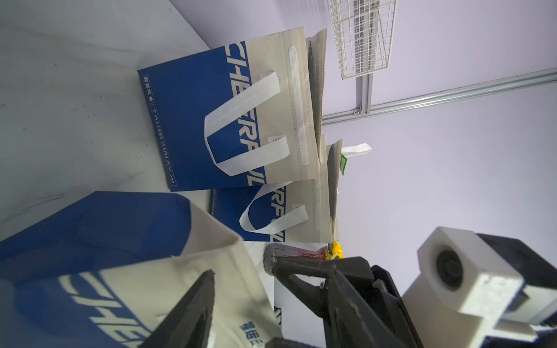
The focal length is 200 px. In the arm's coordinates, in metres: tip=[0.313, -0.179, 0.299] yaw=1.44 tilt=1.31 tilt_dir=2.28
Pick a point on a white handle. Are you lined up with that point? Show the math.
White handle: pixel (296, 216)
Where the gripper would land if lowered vertically: (15, 263)
Error right in the image: about 0.255 m
Error up in the image: about 0.061 m
Image right, in the arm's axes = (cos(yaw), sin(yaw)) = (cos(1.44), sin(1.44)) = (0.130, 0.991)
Image up, in the arm's axes = (-sin(yaw), cos(yaw)) = (-0.991, 0.130)
Move = error right * image right + error up * image up = 0.255 * (0.130, 0.991) + 0.061 * (-0.991, 0.130) = (-0.027, 0.261) m
Target = tip + move = (0.313, -0.179) + (-0.027, 0.261) = (0.286, 0.082) m
Length of the move = sqrt((-0.027)^2 + 0.261^2) = 0.262 m
Lined up (within 0.02 m)? 0.262 >= 0.02, so no
